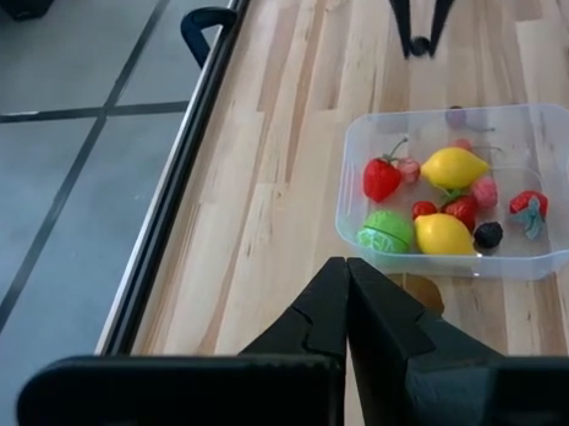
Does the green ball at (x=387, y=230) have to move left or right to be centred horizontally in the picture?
left

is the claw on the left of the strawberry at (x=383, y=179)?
Yes

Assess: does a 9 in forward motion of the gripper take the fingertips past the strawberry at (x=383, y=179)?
No

